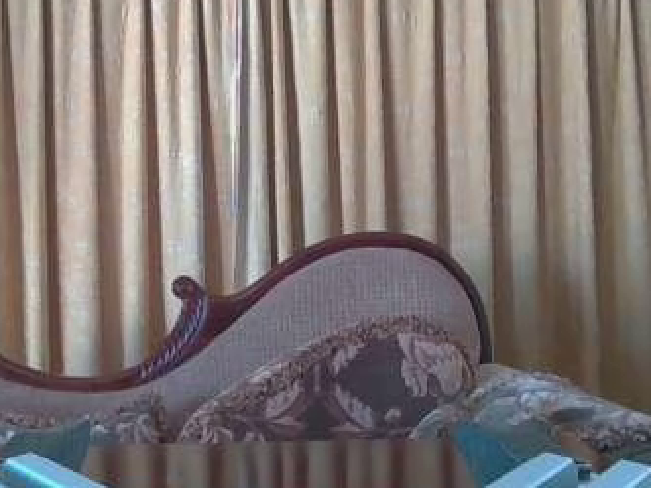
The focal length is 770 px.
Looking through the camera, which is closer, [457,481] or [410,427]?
[457,481]

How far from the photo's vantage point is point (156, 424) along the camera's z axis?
1.822 metres

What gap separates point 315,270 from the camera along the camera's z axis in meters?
2.082

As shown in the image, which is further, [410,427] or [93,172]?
[93,172]

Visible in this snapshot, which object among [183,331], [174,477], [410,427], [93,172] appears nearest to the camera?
[174,477]

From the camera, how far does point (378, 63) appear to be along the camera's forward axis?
269.9 cm

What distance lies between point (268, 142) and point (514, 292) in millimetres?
986

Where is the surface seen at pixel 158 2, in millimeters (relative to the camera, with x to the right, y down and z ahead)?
(-570, -820, 2580)

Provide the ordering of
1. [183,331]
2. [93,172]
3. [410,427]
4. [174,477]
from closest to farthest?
[174,477]
[410,427]
[183,331]
[93,172]

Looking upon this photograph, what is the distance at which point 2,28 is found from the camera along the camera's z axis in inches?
99.36

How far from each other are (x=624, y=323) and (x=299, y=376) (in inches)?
57.02

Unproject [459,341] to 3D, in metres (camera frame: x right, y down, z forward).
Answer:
(0.318, 0.236, 1.903)

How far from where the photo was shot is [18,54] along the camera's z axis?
2.519 m

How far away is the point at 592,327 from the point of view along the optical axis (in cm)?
270.5

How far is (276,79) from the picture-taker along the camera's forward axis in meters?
2.640

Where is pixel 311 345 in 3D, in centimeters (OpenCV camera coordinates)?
(-3.6, 24.2, 183.9)

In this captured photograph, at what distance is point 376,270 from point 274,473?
132.9 centimetres

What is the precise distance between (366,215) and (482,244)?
40.9 cm

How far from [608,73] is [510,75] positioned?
0.349 meters

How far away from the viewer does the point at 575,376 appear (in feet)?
8.840

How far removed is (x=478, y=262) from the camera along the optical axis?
2703 millimetres

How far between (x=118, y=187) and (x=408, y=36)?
112.3 centimetres

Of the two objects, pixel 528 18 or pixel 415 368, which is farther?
pixel 528 18
